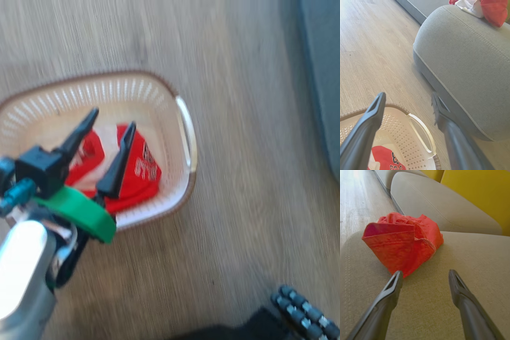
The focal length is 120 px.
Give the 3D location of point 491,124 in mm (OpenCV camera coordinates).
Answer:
(226, 137, 424)

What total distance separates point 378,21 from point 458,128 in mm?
955

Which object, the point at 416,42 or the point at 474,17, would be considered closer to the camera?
the point at 474,17

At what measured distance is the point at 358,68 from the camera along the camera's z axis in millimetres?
496

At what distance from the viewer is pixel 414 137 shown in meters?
0.313

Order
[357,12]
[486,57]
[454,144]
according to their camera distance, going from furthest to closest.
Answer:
[357,12]
[486,57]
[454,144]

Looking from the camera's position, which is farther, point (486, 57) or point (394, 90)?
point (394, 90)

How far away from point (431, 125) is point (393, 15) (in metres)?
0.970

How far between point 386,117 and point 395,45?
54.0cm

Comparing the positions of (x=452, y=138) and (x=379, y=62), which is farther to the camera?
(x=379, y=62)

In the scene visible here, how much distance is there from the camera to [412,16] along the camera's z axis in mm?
1152

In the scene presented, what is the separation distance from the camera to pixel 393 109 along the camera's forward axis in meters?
0.305

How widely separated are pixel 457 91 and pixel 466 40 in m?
0.192

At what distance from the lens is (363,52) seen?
1.849 feet

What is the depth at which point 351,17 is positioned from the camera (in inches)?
27.35

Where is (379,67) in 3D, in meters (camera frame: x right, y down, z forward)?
(-0.231, -0.092, 0.557)

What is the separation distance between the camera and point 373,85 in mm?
481

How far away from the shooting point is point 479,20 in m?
0.426

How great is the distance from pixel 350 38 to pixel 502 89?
2.403 ft

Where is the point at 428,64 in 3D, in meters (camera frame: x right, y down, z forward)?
(0.012, -0.096, 0.532)

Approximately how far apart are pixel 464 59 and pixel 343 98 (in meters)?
0.461

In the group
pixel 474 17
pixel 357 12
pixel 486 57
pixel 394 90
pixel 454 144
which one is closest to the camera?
pixel 454 144

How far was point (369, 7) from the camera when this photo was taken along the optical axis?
0.884m
